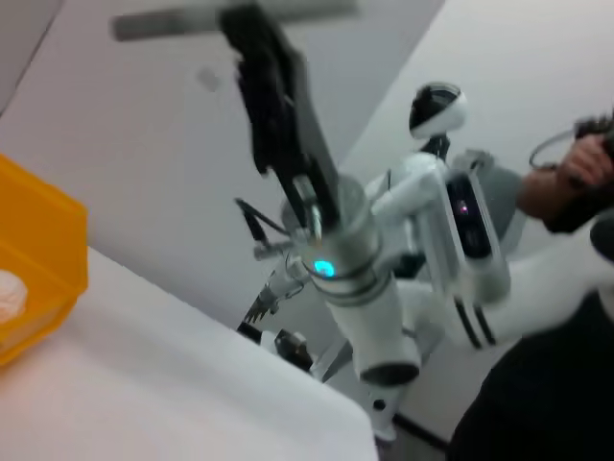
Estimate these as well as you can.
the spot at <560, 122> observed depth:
2465mm.
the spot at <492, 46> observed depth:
2405mm.
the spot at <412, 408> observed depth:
2664mm.
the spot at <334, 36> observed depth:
744mm.
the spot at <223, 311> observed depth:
811mm.
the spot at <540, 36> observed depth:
2410mm.
